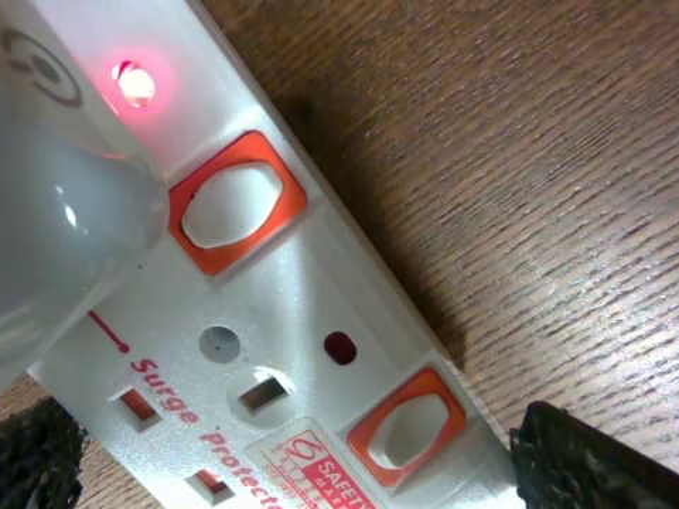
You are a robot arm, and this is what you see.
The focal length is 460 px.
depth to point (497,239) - 4 inches.
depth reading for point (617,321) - 4 inches.
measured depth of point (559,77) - 4 inches.
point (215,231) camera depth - 3 inches.
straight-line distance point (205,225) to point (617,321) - 4 inches.
